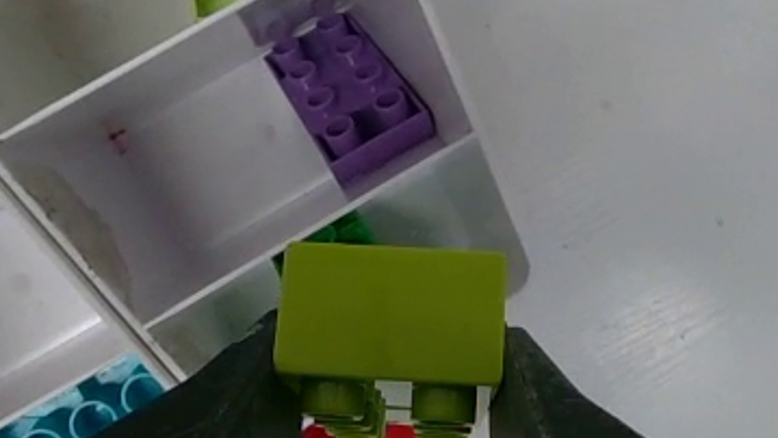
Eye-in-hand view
Planning a pinch grasp on the lime-green brick at pixel <369, 311>: how wide is it? Answer in metres. Just the number. 0.018
wondering how long the lime-green brick at pixel <369, 311> is
Answer in metres. Just the number. 0.032
At what distance from the camera does the purple brick at pixel <365, 116> appear? Answer in metres. Just the number. 0.247
Distance between the lime-green brick at pixel <369, 311> and the purple brick at pixel <365, 116> please
Answer in metres. Just the number. 0.136
